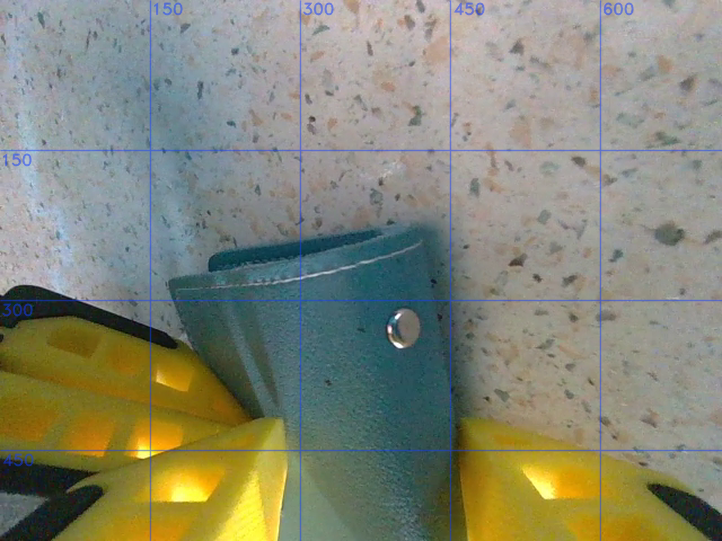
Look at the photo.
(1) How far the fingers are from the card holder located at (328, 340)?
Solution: 3.0 cm
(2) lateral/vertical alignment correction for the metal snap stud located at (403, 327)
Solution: 0.6 cm right, then 3.0 cm up
